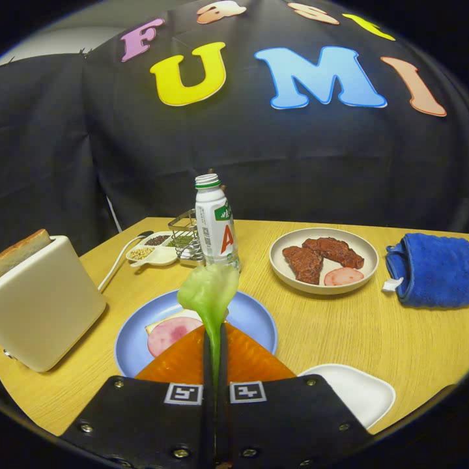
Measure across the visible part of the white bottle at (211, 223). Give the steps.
True size ≈ 6.0 cm
Opposite edges: (197, 225), (233, 220)
Apparent size = sqrt((233 - 197)^2 + (225 - 220)^2) = 36 px
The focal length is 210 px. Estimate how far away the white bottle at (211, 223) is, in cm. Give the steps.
Distance = focal length * true size / apparent size = 210 * 6.0 / 36 = 35.0 cm
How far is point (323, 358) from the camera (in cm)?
19.6
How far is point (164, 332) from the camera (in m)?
0.250
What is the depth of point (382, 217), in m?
0.492
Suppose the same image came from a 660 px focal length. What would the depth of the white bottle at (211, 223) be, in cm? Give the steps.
Distance = focal length * true size / apparent size = 660 * 6.0 / 36 = 110.0 cm
